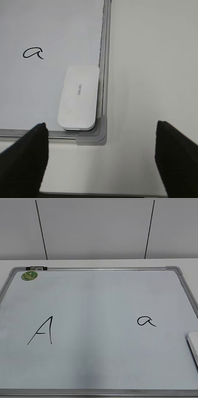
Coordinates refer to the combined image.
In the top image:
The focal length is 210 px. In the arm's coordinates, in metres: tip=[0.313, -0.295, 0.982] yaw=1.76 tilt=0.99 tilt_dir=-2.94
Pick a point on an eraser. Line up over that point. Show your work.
Eraser: pixel (79, 96)
Spot straight below the gripper: (100, 190)
Error right in the picture ≈ -0.037 m
Error up in the picture ≈ 0.154 m
Picture right, in the arm's axes = (cos(yaw), sin(yaw)) = (cos(1.76), sin(1.76)) = (-0.188, 0.982)
Picture up, in the arm's axes = (-sin(yaw), cos(yaw)) = (-0.982, -0.188)
Move = error right × picture right + error up × picture up = -0.037 × (-0.188, 0.982) + 0.154 × (-0.982, -0.188) = (-0.144, -0.065) m
Target = tip + move = (0.313, -0.295) + (-0.144, -0.065) = (0.169, -0.360) m
Distance to move = √((-0.144)² + (-0.065)²) = 0.158 m
Lined up before moving (within 0.02 m)? 0.158 ≥ 0.02, so no
